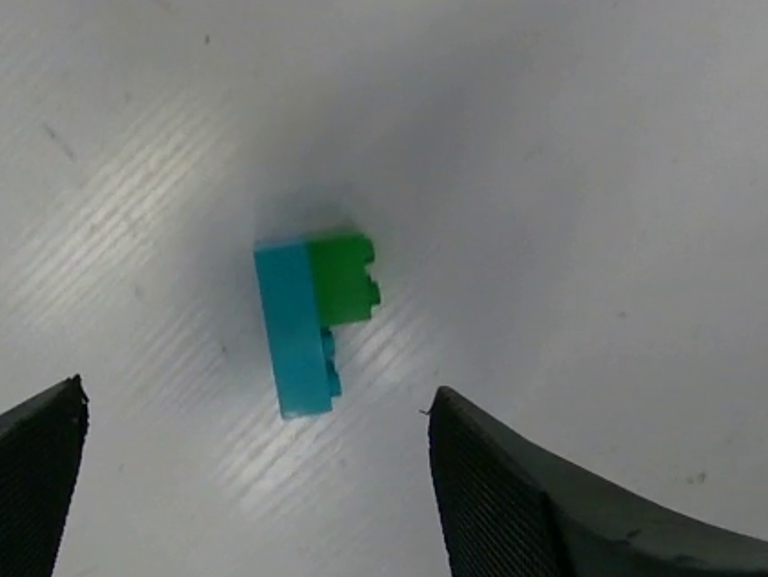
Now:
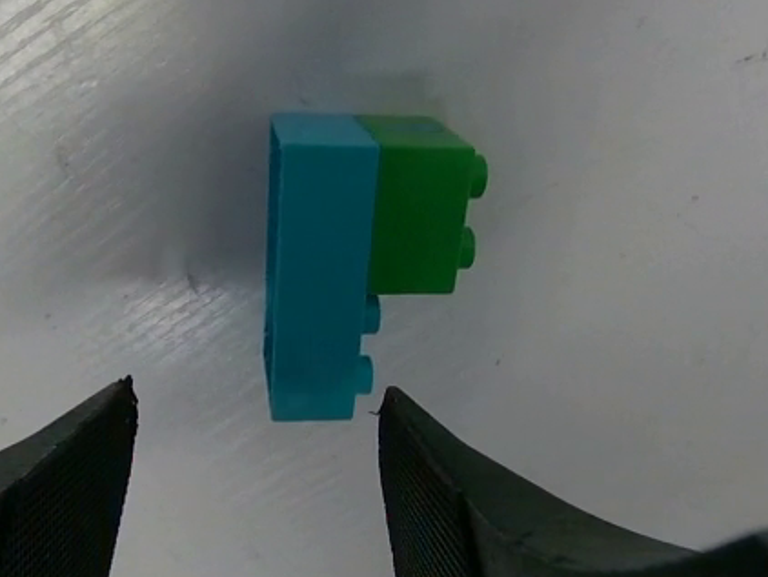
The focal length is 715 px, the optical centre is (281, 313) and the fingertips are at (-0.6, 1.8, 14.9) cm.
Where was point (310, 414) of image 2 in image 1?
[305, 411]
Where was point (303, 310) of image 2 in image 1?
[284, 345]
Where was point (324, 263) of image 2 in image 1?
[290, 314]
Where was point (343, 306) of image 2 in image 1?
[308, 339]
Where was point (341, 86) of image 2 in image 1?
[292, 218]
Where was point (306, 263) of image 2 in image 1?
[280, 316]
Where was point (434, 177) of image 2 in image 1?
[341, 255]
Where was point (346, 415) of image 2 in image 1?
[328, 409]
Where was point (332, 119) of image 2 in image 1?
[286, 237]
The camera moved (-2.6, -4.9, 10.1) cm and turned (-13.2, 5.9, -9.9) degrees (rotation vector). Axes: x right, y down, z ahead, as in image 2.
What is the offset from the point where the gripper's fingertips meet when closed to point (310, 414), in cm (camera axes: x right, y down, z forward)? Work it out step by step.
Match in image 1: (305, 411)
Lens distortion: small
With the camera's turn undone = (305, 411) rotated by (13.2, -5.9, 9.9) degrees = (228, 242)
Shift in y = 242 − 414 = -172 px
Pixels from centre = 242 − 313 = -71 px
Depth = (focal length × move down − pixels from centre × move ahead) ÷ shift = (715 × (-4.9) − (-71) × 10.1) ÷ (-172) = (-3503.5 − (-717.1)) ÷ (-172) = -2786.4 ÷ (-172) = 16.2 cm
Right of the camera = (x − centre x) × depth ÷ focal length = (310 − 281) × 16.2 ÷ 715 = 0.7 cm
Down from the camera = (y − centre y) × depth ÷ focal length = (414 − 313) × 16.2 ÷ 715 = 2.3 cm
Offset = (right, down, depth) − fingertips = (0.7, 2.3, 16.2) − (-0.6, 1.8, 14.9) = (1.3, 0.5, 1.3) cm
Would the fingertips close on that exact spot? maybe
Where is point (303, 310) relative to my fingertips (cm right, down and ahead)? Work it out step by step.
Match in image 1: (284, 345)
Lens distortion: small
With the camera's turn undone = (284, 345) rotated by (13.2, -5.9, 9.9) degrees = (218, 173)
Shift in y = 173 − 310 = -137 px
Pixels from centre = 173 − 313 = -140 px
Depth = (focal length × move down − pixels from centre × move ahead) ÷ shift = (715 × (-4.9) − (-140) × 10.1) ÷ (-137) = (-3503.5 − (-1414)) ÷ (-137) = -2089.5 ÷ (-137) = 15.3 cm
Right of the camera = (x − centre x) × depth ÷ focal length = (303 − 281) × 15.3 ÷ 715 = 0.5 cm
Down from the camera = (y − centre y) × depth ÷ focal length = (310 − 313) × 15.3 ÷ 715 = -0.1 cm
Offset = (right, down, depth) − fingertips = (0.5, -0.1, 15.3) − (-0.6, 1.8, 14.9) = (1.1, -1.9, 0.4) cm
Would the fingertips close on that exact spot? no
